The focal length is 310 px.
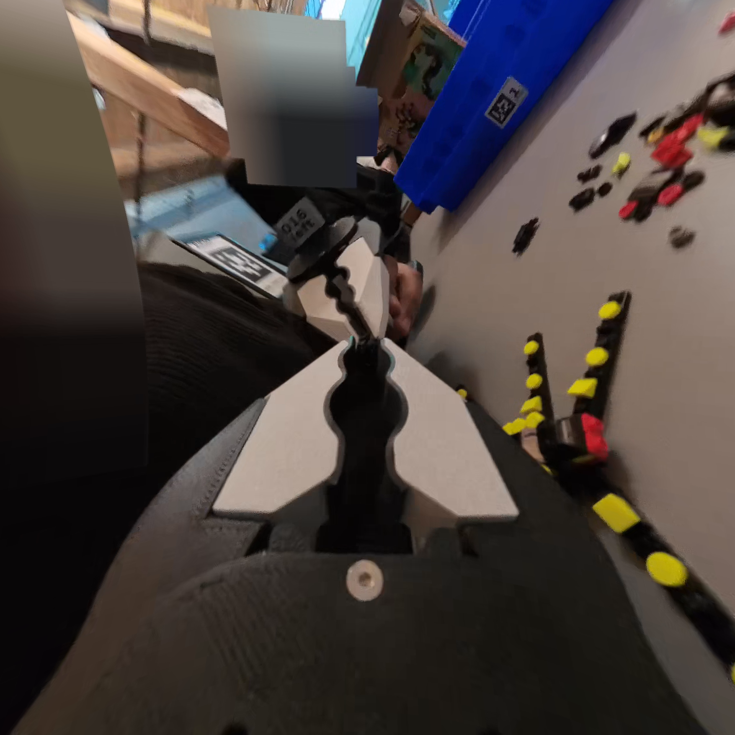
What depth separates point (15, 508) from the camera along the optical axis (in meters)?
0.159

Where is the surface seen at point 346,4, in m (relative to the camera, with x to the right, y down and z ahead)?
(-0.317, -5.427, 4.604)

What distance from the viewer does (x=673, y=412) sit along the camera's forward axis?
109 millimetres

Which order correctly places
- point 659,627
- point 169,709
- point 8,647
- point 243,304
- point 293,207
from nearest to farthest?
point 169,709
point 659,627
point 8,647
point 293,207
point 243,304

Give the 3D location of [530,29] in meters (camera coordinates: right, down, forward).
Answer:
(0.168, -0.348, 0.317)

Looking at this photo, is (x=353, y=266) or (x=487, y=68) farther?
(x=487, y=68)

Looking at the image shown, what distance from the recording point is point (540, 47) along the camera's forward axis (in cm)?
32.7

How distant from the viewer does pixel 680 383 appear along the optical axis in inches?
4.36

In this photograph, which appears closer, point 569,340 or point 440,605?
point 440,605

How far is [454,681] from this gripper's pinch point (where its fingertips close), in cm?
12.6

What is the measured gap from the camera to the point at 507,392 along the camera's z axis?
189 mm

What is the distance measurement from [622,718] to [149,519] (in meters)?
0.080

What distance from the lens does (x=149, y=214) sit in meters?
3.800

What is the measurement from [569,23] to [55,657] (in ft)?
2.051

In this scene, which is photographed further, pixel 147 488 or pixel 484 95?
pixel 484 95

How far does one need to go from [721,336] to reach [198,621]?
0.166m

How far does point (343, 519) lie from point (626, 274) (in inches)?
8.36

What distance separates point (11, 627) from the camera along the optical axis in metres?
0.145

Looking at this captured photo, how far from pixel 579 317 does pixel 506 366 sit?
0.049 meters

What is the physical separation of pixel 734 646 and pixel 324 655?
0.337 feet

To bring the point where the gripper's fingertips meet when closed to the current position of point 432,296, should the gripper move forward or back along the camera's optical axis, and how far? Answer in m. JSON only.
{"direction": "forward", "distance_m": 0.239}

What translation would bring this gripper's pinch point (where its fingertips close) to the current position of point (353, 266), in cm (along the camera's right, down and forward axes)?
(-0.9, -5.1, 4.7)

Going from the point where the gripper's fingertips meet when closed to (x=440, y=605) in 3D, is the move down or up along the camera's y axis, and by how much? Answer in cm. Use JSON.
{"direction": "down", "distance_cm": 5.1}

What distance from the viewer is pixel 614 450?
0.120 meters

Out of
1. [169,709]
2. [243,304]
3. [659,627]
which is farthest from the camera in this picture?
[243,304]

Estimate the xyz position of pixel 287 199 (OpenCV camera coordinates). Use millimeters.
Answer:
(-62, -130, 239)

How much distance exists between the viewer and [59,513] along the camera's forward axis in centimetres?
16.8
